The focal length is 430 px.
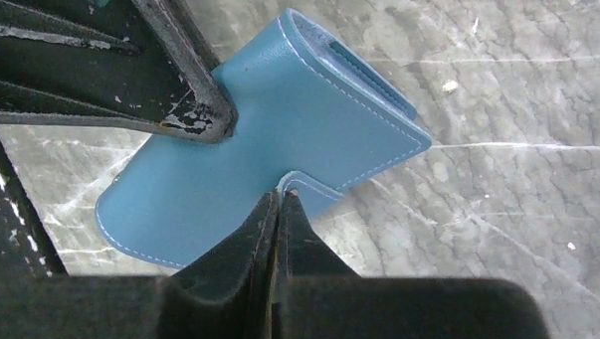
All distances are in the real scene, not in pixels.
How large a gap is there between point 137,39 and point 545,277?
0.21 m

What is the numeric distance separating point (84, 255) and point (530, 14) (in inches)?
9.98

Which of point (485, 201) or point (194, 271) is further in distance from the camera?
point (485, 201)

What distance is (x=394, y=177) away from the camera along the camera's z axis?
21.1 cm

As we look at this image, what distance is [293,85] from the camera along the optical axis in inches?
4.51

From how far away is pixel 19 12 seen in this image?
87 mm

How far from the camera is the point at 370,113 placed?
12.5cm

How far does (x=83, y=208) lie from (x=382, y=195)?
157 mm

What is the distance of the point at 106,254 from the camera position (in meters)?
0.23

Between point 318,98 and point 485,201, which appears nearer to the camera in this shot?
point 318,98

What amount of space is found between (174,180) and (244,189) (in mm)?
23

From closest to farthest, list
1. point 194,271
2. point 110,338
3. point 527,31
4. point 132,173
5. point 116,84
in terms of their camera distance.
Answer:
point 110,338, point 194,271, point 116,84, point 132,173, point 527,31

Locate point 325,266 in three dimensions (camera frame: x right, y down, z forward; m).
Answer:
(0.005, 0.019, 0.084)

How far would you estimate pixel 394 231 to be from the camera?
0.22 m

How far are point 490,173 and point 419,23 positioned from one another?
0.258 feet

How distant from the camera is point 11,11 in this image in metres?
0.09

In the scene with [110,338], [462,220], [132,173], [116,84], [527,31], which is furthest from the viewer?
[462,220]

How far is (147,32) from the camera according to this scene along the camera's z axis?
9.8 centimetres

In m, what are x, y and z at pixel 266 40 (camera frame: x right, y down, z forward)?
(-0.009, -0.034, 0.111)

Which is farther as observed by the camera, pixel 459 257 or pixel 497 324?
pixel 459 257

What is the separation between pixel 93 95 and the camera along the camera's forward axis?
0.350 feet

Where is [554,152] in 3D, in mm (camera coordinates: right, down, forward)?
(119, -8, 202)

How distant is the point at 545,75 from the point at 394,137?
4.25 inches
